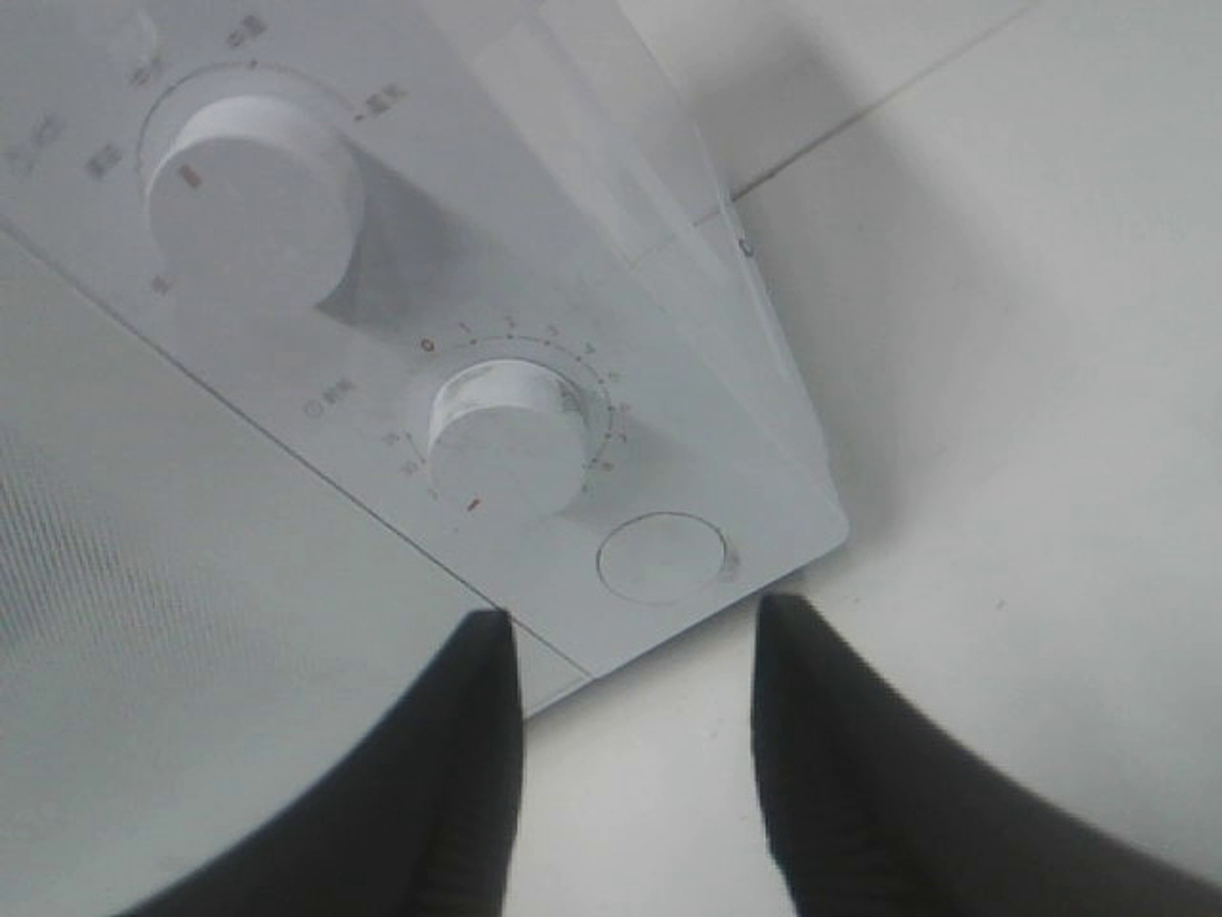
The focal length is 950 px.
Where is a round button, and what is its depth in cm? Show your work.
Location: (663, 558)
Edges: (598, 557), (728, 557)
Span in the image = 728 - 598 = 130 px
True span ≈ 3.6 cm
Depth = focal length * true span / span in the image = 950 * 3.6 / 130 = 26.3 cm
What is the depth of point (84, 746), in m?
0.287
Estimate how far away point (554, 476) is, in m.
0.218
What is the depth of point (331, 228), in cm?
17.8
